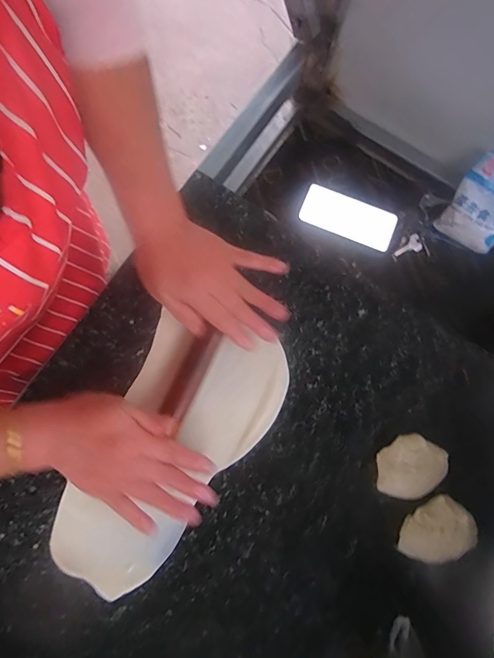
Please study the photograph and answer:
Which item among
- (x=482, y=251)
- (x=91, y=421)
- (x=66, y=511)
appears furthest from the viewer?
(x=482, y=251)

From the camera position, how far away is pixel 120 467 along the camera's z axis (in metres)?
0.377

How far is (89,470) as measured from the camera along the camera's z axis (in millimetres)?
369

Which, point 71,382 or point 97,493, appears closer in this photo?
point 97,493

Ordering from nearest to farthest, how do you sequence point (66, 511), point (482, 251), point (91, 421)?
point (91, 421), point (66, 511), point (482, 251)

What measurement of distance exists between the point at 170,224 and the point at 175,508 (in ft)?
0.895

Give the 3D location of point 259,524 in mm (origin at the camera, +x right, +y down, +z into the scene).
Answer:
(13, 202, 417)

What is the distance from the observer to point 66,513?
0.417 metres

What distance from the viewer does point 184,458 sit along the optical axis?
1.299 ft

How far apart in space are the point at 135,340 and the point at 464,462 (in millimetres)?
373

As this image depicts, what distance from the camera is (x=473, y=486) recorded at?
0.407 m

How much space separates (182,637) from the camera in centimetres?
39.9

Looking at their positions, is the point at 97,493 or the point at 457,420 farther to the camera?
the point at 457,420

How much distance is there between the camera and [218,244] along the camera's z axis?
422 millimetres

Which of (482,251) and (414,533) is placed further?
(482,251)

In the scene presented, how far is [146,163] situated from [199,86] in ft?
4.309

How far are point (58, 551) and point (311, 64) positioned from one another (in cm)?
72.1

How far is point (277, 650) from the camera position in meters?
0.396

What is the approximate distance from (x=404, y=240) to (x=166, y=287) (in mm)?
469

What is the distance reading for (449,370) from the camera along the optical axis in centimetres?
44.8

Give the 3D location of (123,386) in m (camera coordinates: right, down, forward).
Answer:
(-0.136, 0.064, 0.443)

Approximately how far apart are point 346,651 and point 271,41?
1.760 m

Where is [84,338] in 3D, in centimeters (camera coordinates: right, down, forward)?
(-18.0, 1.1, 44.9)
